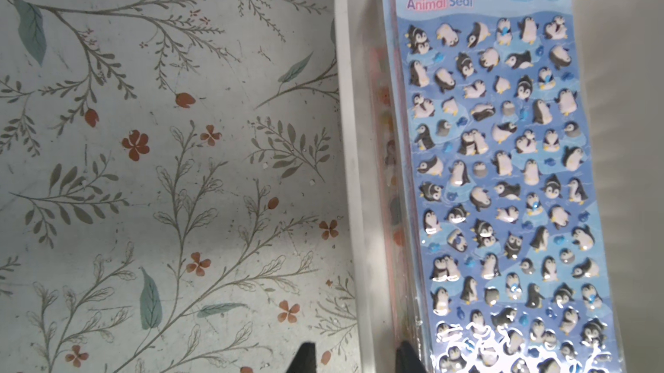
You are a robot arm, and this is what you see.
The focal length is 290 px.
Tell me how far into the scene the blue penguin sticker sheet located at (502, 208) sits, measured from the camera.
A. 143mm
B. 223mm
C. 91mm
D. 58mm
Answer: A. 143mm
What would it take, sideways and vertically, for the arm to point at the blue penguin sticker sheet located at (502, 208)?
A. left by 73mm, then up by 17mm
B. right by 73mm, then up by 17mm
Answer: B. right by 73mm, then up by 17mm
